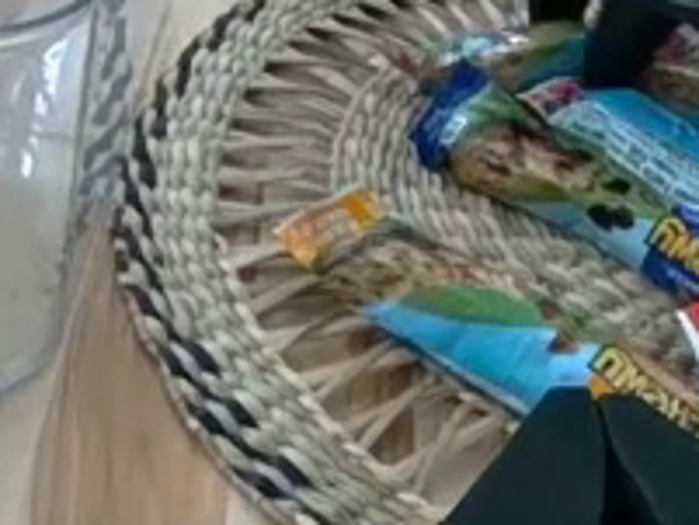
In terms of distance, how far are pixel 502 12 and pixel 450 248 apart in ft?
0.49

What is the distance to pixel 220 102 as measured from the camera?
336mm

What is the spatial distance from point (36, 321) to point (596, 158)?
15.4 centimetres

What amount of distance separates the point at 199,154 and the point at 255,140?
0.02m

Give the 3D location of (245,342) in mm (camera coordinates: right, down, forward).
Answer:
(-23, 19, 271)

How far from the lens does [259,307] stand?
10.97 inches

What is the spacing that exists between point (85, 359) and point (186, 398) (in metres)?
0.04

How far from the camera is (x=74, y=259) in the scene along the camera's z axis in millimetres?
312

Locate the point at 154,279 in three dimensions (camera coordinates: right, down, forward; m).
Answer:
(-0.046, 0.004, 0.284)

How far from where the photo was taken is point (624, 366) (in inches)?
9.94

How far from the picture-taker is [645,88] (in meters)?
0.35

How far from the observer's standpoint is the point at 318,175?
0.32 m

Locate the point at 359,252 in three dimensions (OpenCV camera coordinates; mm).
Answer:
(3, -3, 284)

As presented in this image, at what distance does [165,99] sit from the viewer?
0.34 metres

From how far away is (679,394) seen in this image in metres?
0.25

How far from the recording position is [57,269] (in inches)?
12.12
